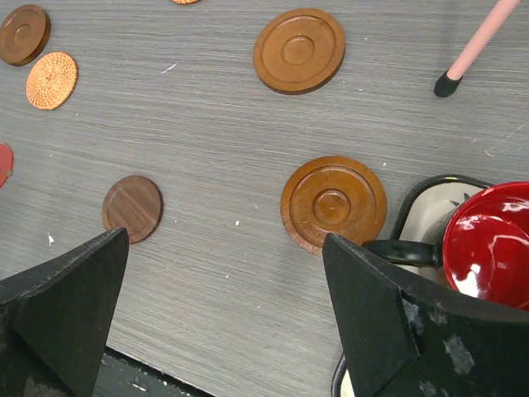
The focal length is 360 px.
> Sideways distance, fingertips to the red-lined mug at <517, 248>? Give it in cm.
right 25.9cm
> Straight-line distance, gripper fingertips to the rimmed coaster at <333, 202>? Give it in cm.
26.0cm
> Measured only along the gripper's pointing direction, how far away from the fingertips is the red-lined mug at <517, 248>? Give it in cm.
8.5cm
